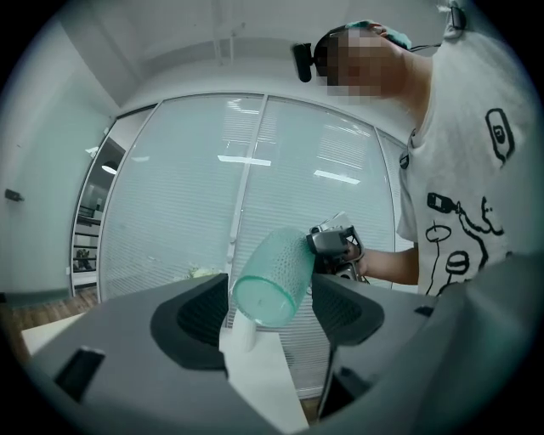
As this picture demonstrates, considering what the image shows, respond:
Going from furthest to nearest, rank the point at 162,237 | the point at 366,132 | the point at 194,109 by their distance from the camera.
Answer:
the point at 366,132
the point at 194,109
the point at 162,237

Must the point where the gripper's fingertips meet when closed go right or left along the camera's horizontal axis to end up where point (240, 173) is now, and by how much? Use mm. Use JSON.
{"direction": "left", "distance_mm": 186}

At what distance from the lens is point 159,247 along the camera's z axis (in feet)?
1.88

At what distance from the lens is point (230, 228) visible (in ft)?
2.08

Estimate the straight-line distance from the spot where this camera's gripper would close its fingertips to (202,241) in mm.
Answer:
623

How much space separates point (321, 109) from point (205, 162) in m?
1.06

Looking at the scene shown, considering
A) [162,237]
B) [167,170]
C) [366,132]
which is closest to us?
[162,237]

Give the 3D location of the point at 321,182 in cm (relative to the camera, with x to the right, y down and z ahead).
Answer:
(30.2, -20.2, 73.9)

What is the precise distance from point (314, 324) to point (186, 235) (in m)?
0.81

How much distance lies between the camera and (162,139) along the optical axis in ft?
2.32

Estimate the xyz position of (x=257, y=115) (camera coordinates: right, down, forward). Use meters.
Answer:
(-0.105, -0.749, 0.810)

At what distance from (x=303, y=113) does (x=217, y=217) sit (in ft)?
3.35

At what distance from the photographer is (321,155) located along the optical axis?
782 millimetres

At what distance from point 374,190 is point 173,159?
1.40m

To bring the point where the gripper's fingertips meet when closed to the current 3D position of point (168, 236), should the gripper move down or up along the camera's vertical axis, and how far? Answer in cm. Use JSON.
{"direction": "down", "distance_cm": 6.4}

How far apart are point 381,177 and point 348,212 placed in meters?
0.49

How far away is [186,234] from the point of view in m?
0.61

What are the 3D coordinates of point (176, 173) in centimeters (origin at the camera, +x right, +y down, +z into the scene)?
(-59.4, -25.9, 66.8)

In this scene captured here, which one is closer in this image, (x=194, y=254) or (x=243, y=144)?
(x=194, y=254)

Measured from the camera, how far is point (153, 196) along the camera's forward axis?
0.62 metres

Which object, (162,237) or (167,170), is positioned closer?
(162,237)

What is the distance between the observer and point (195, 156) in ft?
2.30

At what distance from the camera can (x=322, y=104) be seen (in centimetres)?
89.4

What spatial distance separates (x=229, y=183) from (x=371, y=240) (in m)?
0.93

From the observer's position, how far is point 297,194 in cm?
70.7

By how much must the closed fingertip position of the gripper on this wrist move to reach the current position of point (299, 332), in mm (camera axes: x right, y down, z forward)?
(131, 540, 397)

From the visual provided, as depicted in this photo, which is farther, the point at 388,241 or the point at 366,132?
the point at 366,132
